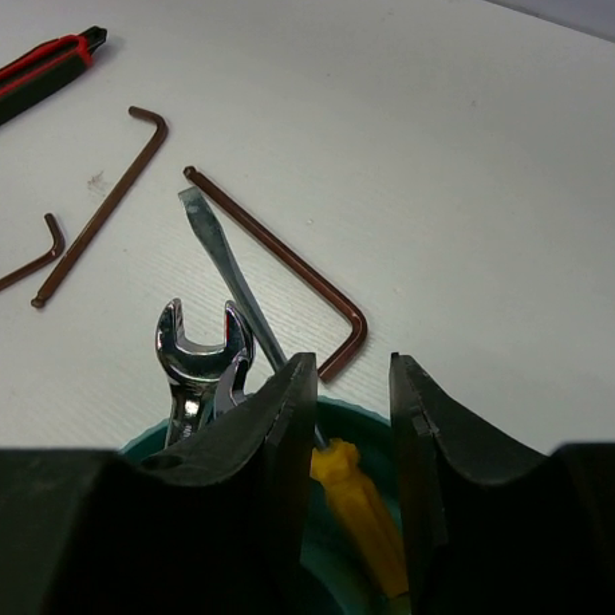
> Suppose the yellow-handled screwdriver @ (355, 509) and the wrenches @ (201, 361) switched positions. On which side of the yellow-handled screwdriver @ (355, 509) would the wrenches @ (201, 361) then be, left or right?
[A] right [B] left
[A]
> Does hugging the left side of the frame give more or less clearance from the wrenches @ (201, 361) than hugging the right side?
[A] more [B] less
[B]
